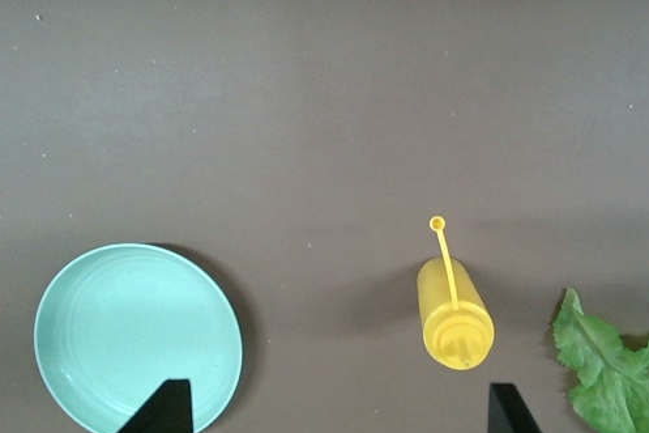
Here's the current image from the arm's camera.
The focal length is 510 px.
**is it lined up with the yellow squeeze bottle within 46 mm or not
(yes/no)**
no

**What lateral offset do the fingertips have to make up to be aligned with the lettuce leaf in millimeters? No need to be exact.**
right by 246

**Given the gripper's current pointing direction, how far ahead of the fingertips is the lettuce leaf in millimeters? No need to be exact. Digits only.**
283

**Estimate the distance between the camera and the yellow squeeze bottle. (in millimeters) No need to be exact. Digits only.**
331

